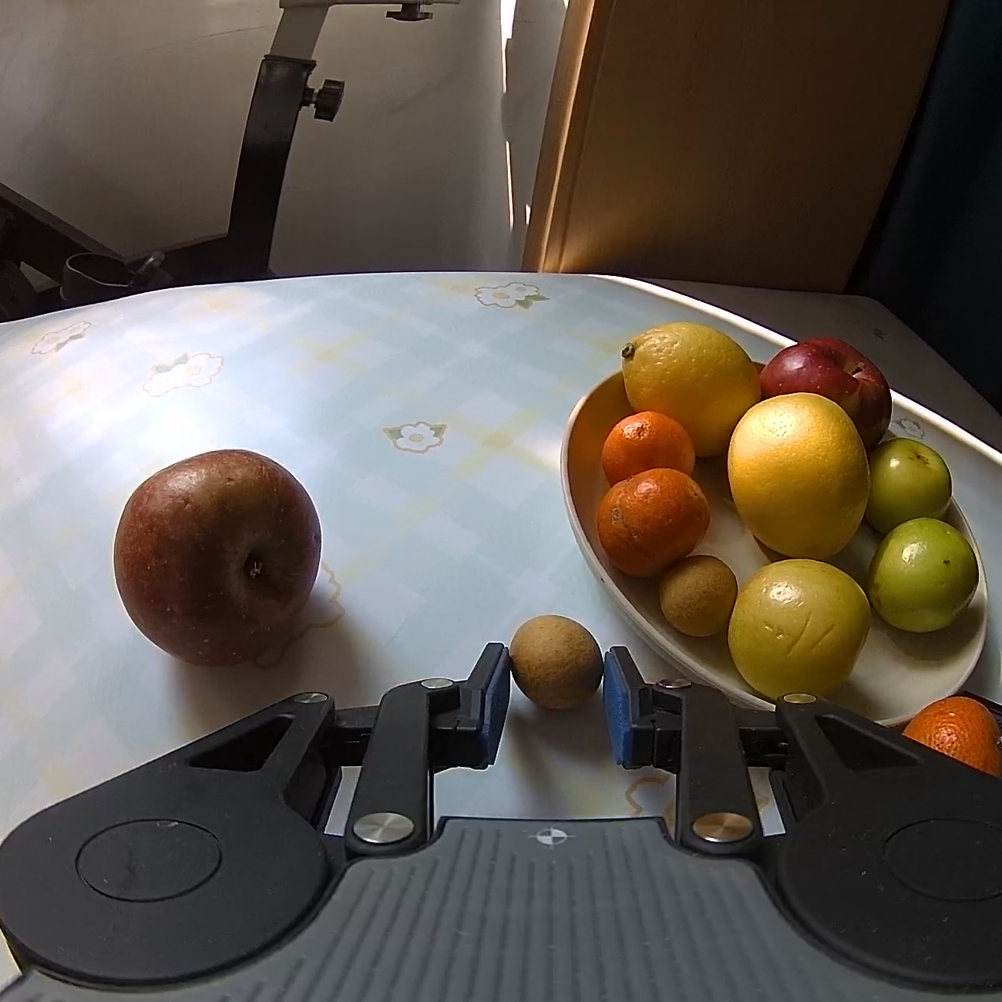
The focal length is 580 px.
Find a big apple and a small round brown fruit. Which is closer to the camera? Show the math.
Big apple: at (826, 367), depth ≈ 22.0 cm
Small round brown fruit: at (556, 655), depth ≈ 14.4 cm
Comparison: 14.4 < 22.0
Closer: small round brown fruit
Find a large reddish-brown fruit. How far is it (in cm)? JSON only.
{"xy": [218, 537], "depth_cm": 12.8}
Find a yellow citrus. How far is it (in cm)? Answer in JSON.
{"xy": [796, 461], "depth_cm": 18.6}
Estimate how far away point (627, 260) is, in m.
0.417
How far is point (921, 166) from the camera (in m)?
0.378
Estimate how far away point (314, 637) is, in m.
0.170
